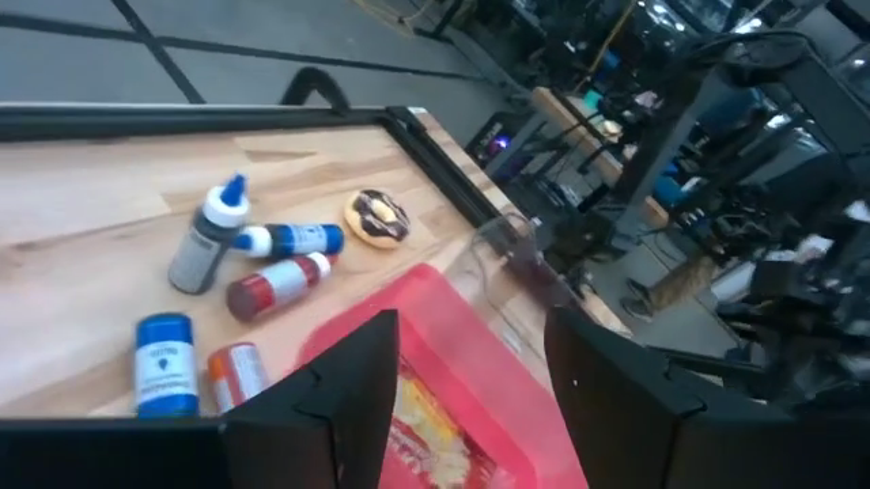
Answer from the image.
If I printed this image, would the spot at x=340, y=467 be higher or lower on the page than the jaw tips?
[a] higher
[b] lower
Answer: [b] lower
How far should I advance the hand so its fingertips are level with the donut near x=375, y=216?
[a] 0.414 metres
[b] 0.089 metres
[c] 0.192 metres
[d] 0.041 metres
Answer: [a] 0.414 metres
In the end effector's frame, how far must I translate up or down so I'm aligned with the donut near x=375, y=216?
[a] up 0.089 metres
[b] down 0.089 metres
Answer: [b] down 0.089 metres
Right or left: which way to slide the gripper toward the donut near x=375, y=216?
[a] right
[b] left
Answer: [b] left
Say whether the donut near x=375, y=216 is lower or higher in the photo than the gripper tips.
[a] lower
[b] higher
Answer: [b] higher
